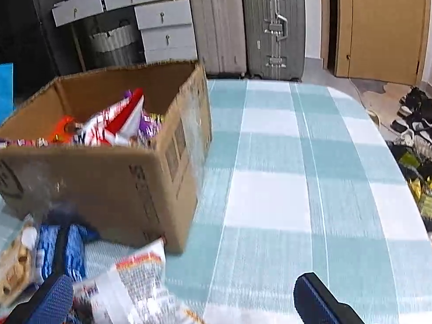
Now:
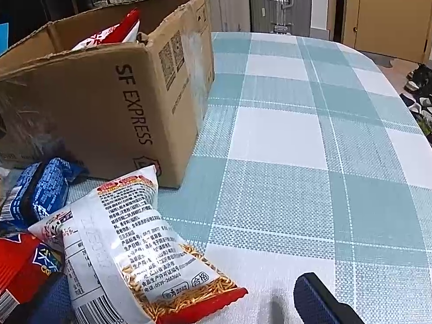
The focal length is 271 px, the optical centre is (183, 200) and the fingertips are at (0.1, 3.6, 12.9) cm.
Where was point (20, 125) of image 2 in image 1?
[38, 192]
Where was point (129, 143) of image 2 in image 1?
[138, 219]
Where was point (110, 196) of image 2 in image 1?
[127, 274]
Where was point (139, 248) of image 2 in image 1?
[151, 316]
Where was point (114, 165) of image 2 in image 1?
[124, 232]
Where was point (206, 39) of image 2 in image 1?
[204, 109]
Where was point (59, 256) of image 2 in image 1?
[84, 315]
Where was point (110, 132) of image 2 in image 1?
[123, 210]
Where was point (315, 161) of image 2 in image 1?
[300, 223]
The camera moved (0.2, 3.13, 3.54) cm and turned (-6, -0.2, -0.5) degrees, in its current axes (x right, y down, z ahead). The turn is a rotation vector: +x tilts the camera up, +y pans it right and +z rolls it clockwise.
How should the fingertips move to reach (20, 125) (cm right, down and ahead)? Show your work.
Match in image 1: (38, 192)
Lens distortion: too large to triangulate
Estimated depth ~ 19.3 cm
Right of the camera ~ -13.9 cm
Down from the camera ~ -6.4 cm
From the fingertips = (right, down, depth) - fingertips = (-13.9, -6.4, 19.3) - (0.1, 3.6, 12.9) = (-14.0, -10.0, 6.4) cm
Between the fingers? no
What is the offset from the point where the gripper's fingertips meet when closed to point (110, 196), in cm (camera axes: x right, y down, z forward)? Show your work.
Match in image 1: (127, 274)
Lens distortion: too large to triangulate
Estimated depth ~ 13.6 cm
Right of the camera = (x - centre x) * depth / focal length = (110 - 183) * 13.6 / 271 = -3.7 cm
Down from the camera = (y - centre y) * depth / focal length = (196 - 200) * 13.6 / 271 = -0.2 cm
From the fingertips = (right, down, depth) - fingertips = (-3.7, -0.2, 13.6) - (0.1, 3.6, 12.9) = (-3.8, -3.8, 0.7) cm
Between the fingers? no
